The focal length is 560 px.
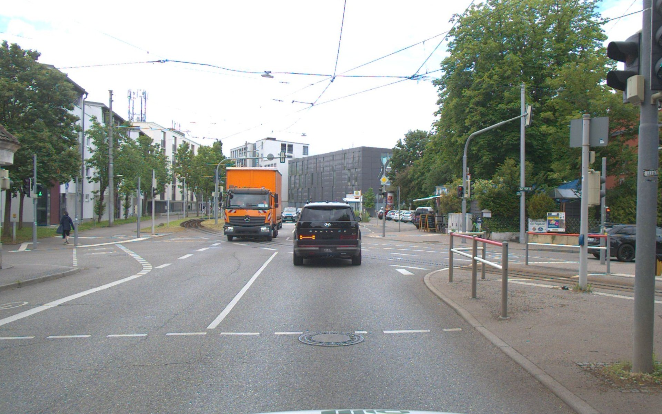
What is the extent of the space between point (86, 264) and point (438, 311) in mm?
13540

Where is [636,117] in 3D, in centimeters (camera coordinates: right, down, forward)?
(1586, -433, 2942)

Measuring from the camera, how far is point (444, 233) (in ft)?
125

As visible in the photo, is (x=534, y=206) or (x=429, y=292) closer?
(x=429, y=292)

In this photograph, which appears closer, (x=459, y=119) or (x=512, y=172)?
(x=512, y=172)

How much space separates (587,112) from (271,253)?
21203mm

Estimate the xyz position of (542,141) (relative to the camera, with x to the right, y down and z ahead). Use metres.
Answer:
(14.47, -4.16, 39.10)

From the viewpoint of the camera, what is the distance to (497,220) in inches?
1308

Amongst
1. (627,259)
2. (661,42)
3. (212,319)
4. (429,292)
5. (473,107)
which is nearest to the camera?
(661,42)

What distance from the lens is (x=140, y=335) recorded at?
6862mm

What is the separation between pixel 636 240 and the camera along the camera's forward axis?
2147 cm

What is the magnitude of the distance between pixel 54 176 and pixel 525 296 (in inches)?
1050

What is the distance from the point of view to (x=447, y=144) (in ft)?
148

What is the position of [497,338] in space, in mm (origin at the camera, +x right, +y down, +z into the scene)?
(1821, 1460, 6302)

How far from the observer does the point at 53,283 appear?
12248 mm

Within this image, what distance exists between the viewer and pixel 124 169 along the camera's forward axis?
48705 millimetres

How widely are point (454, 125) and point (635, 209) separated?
47.9 ft

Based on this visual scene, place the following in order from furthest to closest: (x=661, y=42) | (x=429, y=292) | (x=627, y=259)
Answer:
(x=627, y=259)
(x=429, y=292)
(x=661, y=42)

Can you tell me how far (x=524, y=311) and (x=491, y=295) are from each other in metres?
1.63

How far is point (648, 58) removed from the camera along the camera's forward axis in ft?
16.4

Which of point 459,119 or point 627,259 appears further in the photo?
point 459,119

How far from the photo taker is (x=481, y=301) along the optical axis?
854 cm

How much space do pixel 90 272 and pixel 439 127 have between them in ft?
119
